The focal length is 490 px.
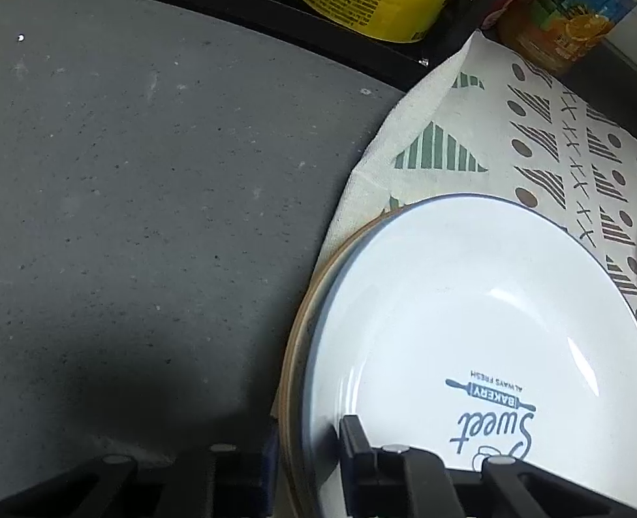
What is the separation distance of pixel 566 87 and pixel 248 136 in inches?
12.58

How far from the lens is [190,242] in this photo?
0.205 m

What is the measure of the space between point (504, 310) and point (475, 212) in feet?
0.162

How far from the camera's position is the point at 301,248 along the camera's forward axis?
22.2 cm

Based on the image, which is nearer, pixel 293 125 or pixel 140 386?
pixel 140 386

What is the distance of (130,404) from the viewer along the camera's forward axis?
0.168 m

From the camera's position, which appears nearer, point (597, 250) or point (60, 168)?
point (60, 168)

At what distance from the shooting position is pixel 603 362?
0.220 metres

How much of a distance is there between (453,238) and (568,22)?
275mm

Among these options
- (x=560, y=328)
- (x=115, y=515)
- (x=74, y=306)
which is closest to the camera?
(x=115, y=515)

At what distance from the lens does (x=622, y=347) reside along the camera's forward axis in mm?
217

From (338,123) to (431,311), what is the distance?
4.80 inches

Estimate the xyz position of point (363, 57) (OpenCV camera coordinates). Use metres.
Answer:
(0.028, -0.125, 0.281)

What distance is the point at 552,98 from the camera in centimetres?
37.1

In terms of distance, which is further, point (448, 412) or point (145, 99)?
point (145, 99)

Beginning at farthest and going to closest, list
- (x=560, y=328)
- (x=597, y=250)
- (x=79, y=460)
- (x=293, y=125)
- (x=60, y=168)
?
(x=597, y=250), (x=293, y=125), (x=560, y=328), (x=60, y=168), (x=79, y=460)

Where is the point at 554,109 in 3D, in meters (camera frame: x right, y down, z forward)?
(0.200, -0.133, 0.367)

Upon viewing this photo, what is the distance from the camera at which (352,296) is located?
0.180 meters

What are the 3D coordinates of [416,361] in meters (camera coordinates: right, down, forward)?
(0.041, 0.042, 0.194)

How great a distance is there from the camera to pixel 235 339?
194 mm

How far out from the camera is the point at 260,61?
267 millimetres

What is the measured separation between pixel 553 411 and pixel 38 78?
312mm

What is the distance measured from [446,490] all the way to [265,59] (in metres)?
0.254
